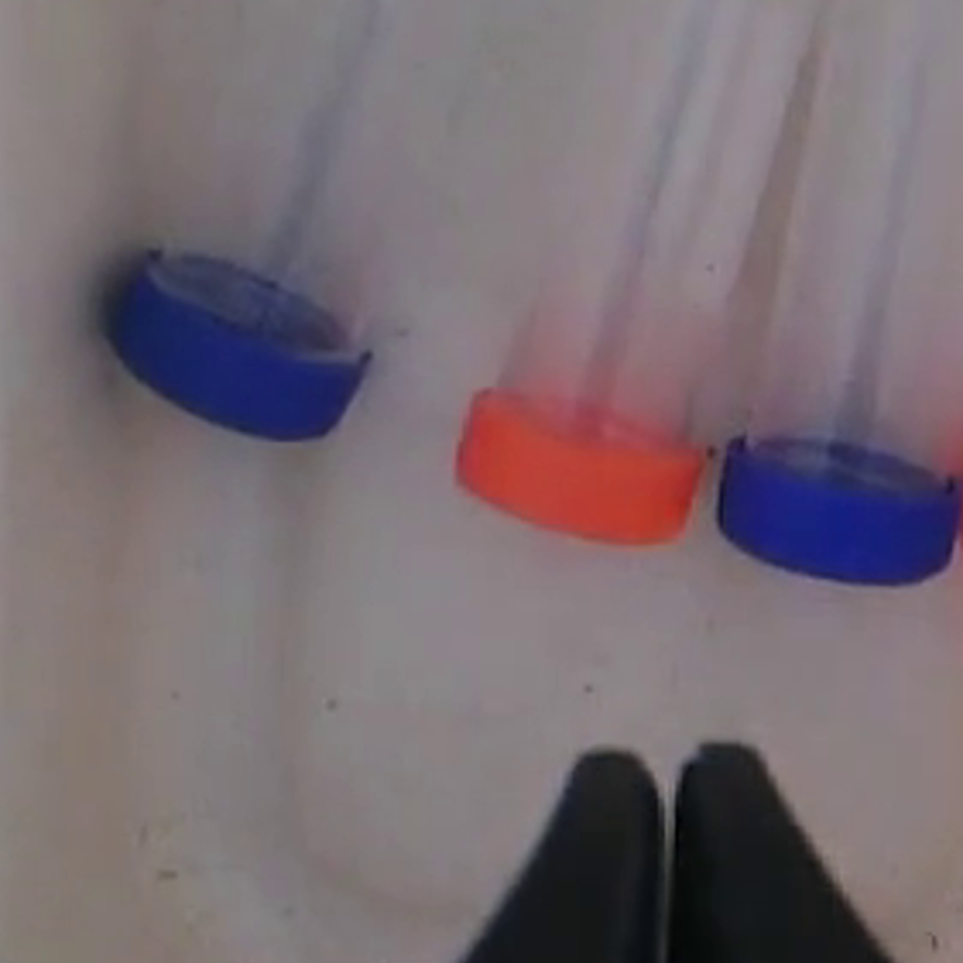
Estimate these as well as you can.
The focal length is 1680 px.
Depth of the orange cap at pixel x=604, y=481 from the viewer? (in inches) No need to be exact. It's about 9 in away.
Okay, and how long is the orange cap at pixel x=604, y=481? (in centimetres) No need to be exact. Roughly 3 cm at its longest.
